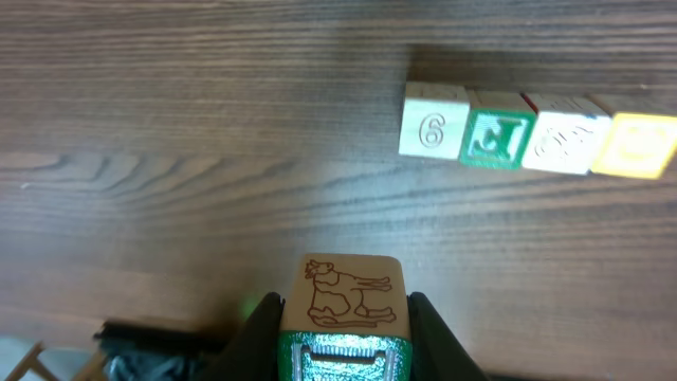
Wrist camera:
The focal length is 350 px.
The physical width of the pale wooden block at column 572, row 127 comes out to 3.2 cm.
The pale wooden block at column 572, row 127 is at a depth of 15.4 cm.
